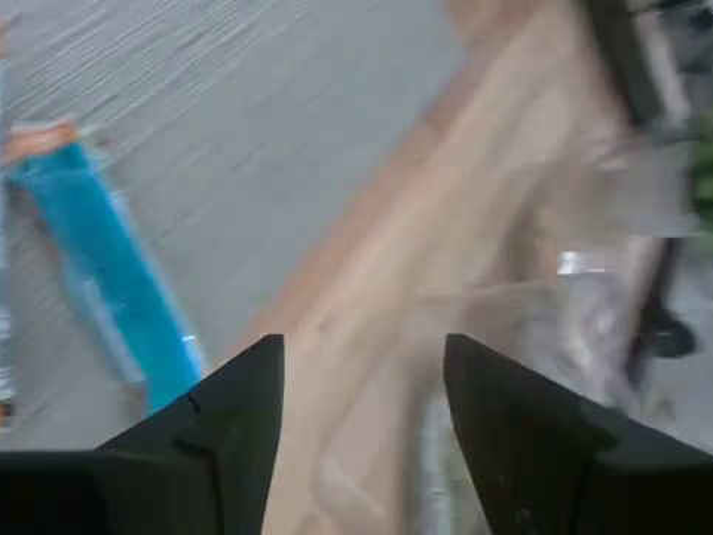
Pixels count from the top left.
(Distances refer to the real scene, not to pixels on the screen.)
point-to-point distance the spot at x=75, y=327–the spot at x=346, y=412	15.5 cm
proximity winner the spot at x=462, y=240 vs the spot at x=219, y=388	the spot at x=219, y=388
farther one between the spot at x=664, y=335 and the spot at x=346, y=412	the spot at x=664, y=335
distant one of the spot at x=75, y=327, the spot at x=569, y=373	the spot at x=569, y=373
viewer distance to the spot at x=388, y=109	32.1 cm
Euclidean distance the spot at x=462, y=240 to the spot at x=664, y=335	32.7 cm
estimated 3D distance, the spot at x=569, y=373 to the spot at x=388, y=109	24.3 cm
